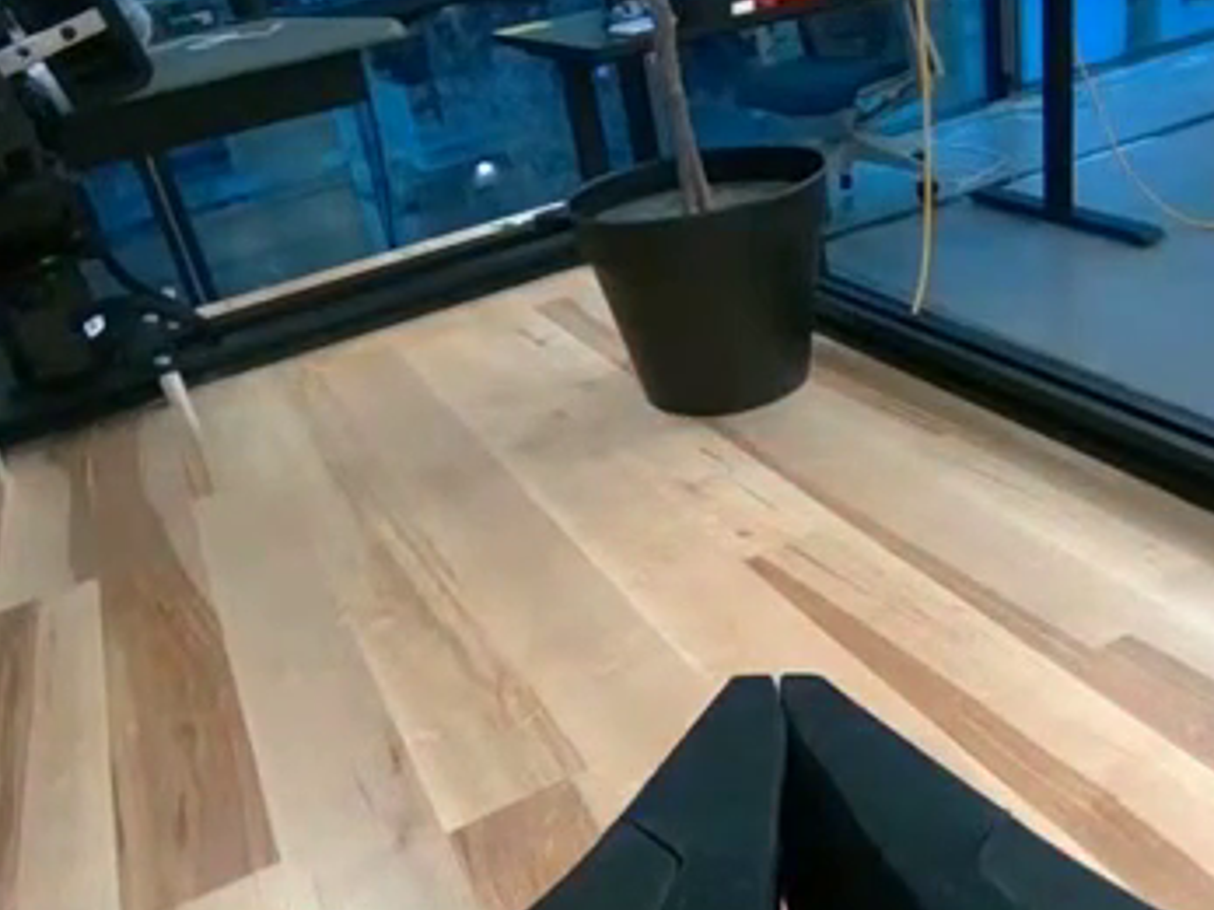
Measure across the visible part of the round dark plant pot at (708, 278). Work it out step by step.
True span ≈ 9.6 cm
Opposite edges: (611, 300), (818, 266)
Span in the image = sqrt((818 - 611)^2 + (300 - 266)^2) = 210 px
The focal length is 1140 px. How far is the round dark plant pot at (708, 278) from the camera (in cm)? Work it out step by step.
Depth = focal length * true span / span in the image = 1140 * 9.6 / 210 = 52.1 cm
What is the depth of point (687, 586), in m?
0.420
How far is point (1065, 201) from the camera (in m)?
3.497
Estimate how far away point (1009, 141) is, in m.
4.193
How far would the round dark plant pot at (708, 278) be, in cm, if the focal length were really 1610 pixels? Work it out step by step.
Depth = focal length * true span / span in the image = 1610 * 9.6 / 210 = 73.6 cm
